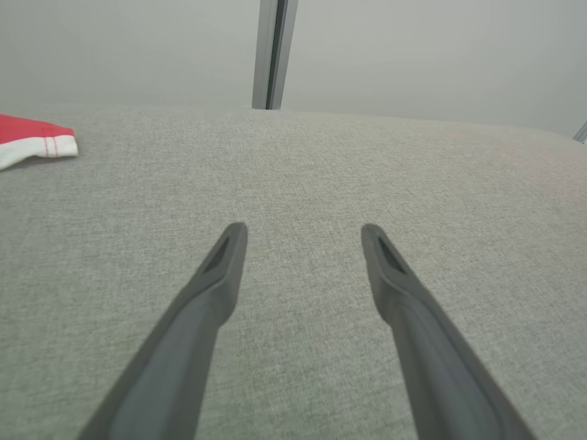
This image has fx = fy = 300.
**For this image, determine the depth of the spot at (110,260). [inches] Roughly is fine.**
6in

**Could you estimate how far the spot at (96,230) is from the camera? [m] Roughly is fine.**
0.16m

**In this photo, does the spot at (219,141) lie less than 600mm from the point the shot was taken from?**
yes

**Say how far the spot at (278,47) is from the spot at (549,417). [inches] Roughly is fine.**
25in

